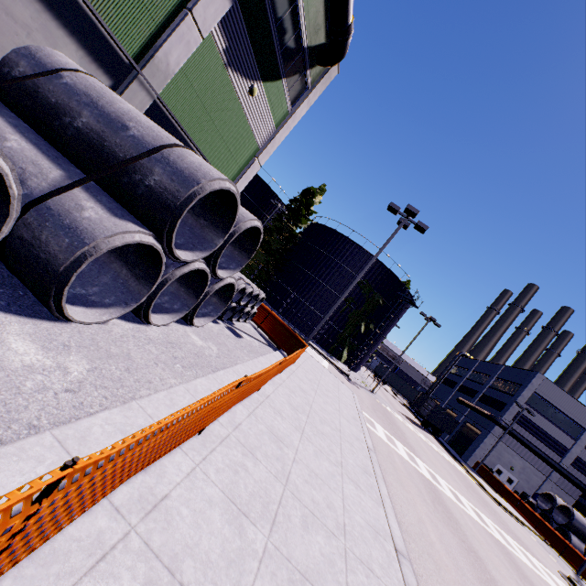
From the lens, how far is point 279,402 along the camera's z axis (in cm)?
816

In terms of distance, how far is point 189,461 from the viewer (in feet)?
12.6

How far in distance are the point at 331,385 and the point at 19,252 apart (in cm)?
1476

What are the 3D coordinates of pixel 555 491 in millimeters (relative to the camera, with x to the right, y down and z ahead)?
(32483, 24547, 36281)

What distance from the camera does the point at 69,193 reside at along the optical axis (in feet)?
15.5

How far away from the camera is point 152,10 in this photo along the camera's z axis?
857 centimetres

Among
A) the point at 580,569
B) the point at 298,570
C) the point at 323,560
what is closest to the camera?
the point at 298,570

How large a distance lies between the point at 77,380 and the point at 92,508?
1.90 metres

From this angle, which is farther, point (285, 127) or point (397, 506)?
point (285, 127)

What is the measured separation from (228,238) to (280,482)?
210 inches

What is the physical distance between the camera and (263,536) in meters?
3.62

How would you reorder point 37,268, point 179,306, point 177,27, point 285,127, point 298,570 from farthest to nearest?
1. point 285,127
2. point 177,27
3. point 179,306
4. point 37,268
5. point 298,570

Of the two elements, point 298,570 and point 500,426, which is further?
point 500,426

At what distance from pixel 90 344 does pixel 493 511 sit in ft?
87.8

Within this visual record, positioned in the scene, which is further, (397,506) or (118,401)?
(397,506)

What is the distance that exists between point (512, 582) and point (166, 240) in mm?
14964

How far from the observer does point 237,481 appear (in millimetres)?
4160

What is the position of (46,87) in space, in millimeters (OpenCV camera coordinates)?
(-5024, -4185, 5965)

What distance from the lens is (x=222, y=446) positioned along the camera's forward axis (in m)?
4.60

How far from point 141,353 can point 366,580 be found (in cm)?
516

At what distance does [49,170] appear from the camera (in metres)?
4.89

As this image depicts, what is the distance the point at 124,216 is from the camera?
16.2 ft

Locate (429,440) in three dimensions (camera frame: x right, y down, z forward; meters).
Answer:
(14.64, 15.82, 31.34)
